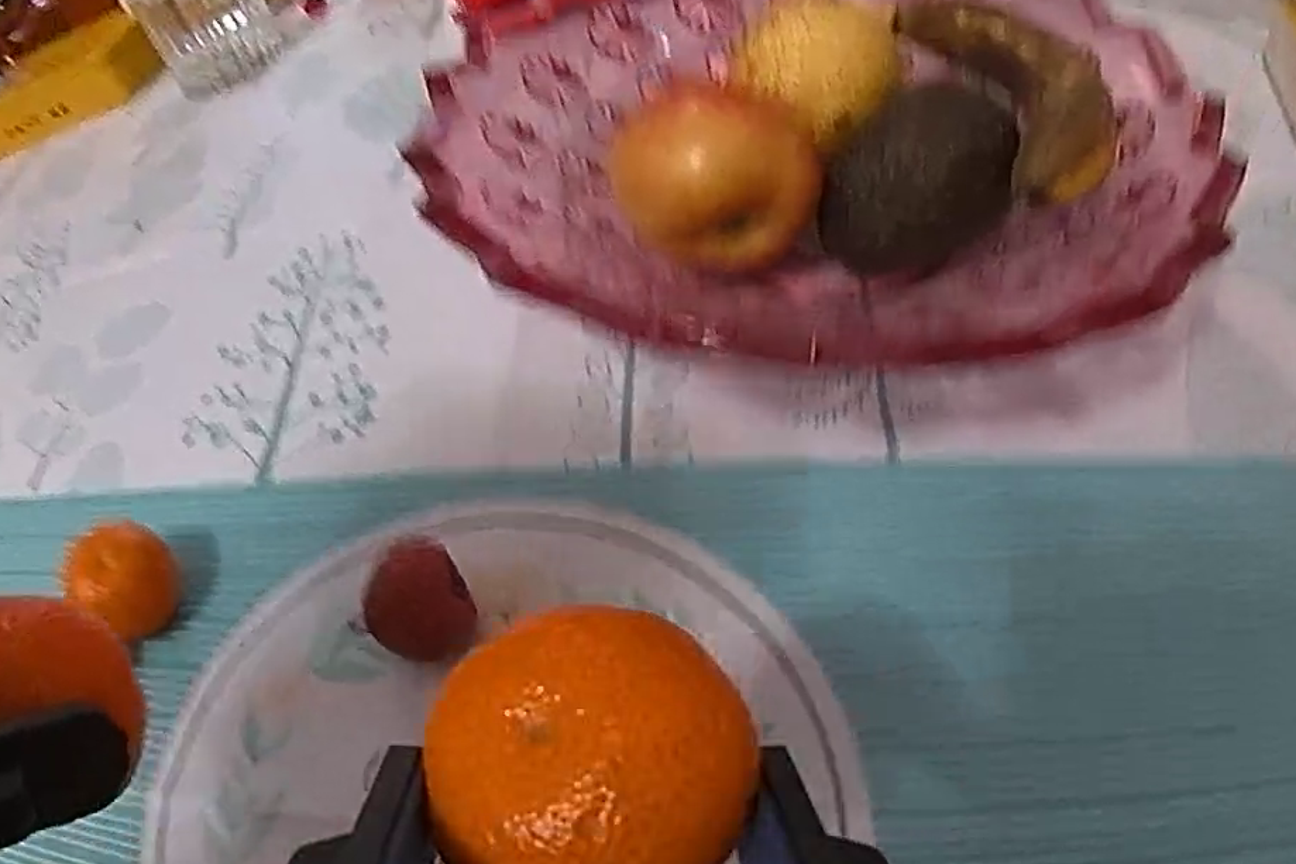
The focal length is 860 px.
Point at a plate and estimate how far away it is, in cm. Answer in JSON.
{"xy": [508, 155], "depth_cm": 28.0}
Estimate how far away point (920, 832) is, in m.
0.191
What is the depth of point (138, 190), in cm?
42.9
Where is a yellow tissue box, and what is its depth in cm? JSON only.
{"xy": [85, 72], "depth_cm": 48.9}
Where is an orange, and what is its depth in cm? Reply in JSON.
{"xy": [585, 740], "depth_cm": 9.8}
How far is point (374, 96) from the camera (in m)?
0.416
